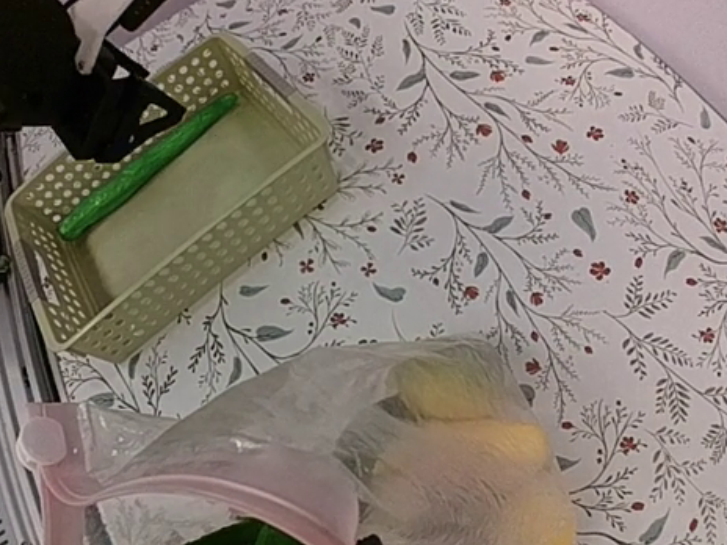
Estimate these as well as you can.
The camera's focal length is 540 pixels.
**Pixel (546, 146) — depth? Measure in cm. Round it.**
47cm or so.

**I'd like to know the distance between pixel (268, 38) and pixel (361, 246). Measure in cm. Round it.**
It comes to 32cm.

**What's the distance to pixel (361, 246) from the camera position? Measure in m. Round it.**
That's 0.46m.

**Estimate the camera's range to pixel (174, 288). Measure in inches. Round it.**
Roughly 17in from the viewpoint.

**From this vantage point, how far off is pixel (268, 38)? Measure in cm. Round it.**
That's 60cm.

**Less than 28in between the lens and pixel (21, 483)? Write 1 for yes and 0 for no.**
1

